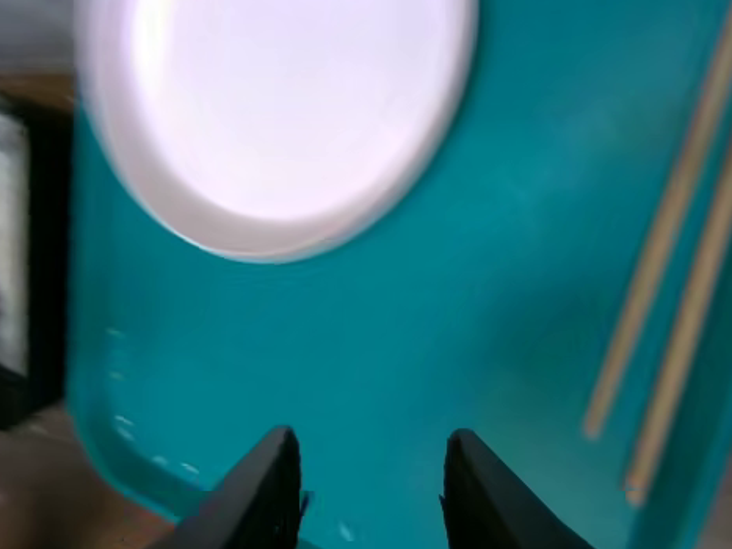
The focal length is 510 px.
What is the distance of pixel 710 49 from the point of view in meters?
0.16

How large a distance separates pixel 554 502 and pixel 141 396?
8.75 inches

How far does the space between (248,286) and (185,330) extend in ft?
0.16

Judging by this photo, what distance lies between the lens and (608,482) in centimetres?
18.7

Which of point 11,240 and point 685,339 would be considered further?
point 11,240

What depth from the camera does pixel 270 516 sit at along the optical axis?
0.07 meters

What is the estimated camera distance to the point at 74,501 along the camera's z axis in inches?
13.13

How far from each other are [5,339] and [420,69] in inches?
12.57

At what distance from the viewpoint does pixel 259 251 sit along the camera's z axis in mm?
218

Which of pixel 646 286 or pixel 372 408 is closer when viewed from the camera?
pixel 646 286

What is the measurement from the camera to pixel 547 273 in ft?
0.61

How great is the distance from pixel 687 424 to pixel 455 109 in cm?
13.9

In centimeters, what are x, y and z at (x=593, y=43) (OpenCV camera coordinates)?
(7.7, -7.9, 17.0)

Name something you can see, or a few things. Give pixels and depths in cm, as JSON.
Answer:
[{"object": "teal tray", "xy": [391, 350], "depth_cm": 21.9}]

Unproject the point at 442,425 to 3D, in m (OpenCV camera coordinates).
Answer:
(0.032, 0.063, 0.213)

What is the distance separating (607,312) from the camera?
0.591 ft

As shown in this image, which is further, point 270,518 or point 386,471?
point 386,471

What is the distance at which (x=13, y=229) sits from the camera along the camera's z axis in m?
0.31
